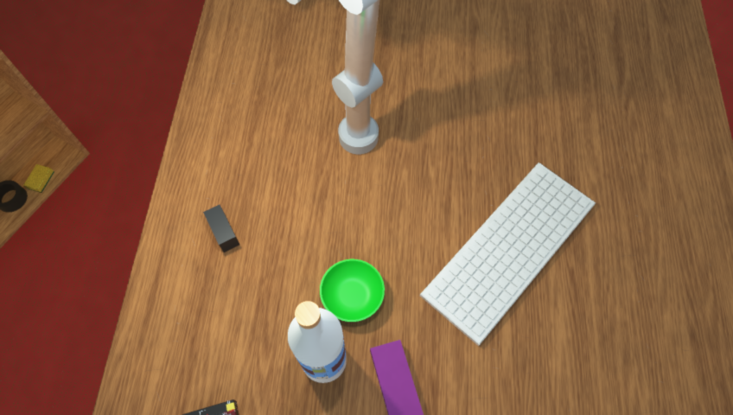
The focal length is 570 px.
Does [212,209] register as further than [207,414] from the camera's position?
Yes

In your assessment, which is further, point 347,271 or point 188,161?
point 188,161

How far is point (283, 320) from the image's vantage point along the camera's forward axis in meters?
0.980

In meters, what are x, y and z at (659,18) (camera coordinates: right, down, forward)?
(0.658, -0.425, 1.274)

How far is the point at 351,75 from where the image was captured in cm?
92.4

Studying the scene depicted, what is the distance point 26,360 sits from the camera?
1.852 metres

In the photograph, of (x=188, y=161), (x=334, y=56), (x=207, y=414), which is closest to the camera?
(x=207, y=414)

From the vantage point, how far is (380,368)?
920 mm

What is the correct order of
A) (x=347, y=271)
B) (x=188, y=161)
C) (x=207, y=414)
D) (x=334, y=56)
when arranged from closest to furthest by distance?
(x=207, y=414) < (x=347, y=271) < (x=188, y=161) < (x=334, y=56)

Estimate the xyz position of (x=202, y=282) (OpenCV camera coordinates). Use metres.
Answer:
(-0.292, 0.133, 1.009)

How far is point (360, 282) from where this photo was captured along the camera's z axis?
3.298 ft

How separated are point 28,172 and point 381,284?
1764 mm

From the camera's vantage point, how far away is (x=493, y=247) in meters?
1.020

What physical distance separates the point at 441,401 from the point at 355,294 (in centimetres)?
22.8

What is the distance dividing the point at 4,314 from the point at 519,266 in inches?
69.79

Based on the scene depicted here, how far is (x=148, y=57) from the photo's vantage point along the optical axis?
238.7cm

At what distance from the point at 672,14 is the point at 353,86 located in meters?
0.824

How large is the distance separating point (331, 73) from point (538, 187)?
0.488m

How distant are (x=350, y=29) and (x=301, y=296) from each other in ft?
1.510

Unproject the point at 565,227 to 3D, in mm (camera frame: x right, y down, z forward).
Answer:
(366, 37, 1039)

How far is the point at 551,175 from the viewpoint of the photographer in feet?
3.552

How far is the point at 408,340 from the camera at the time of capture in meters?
0.966

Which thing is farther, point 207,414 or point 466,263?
point 466,263
